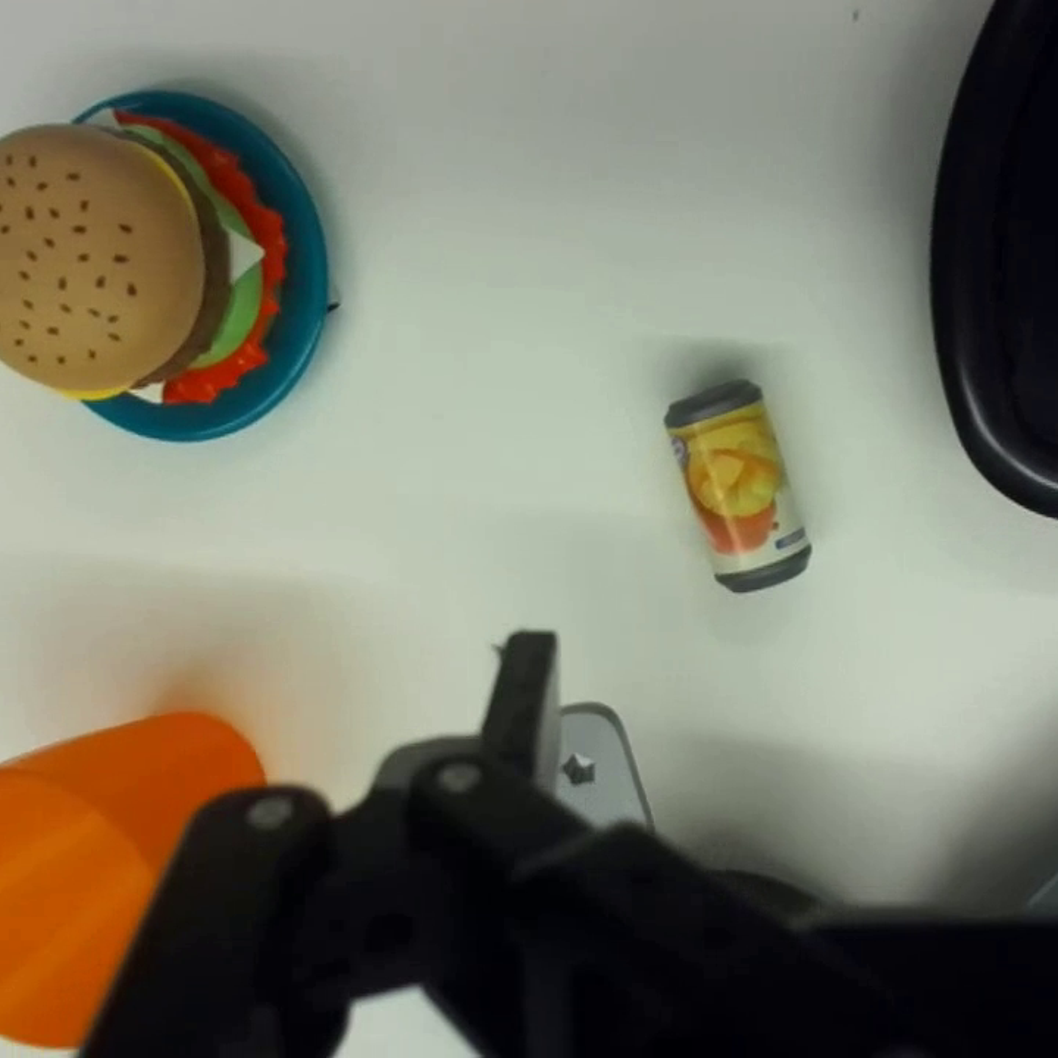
Edge to edge, the small can located at (720, 428) spans 2.6 cm.
Of the small can located at (720, 428) and the orange cup located at (40, 839), the one sitting further away is the orange cup.
The longest visible dimension of the small can located at (720, 428) is 5.4 cm.
The toy burger located at (132, 254) appears at a camera distance of 25.6 cm.
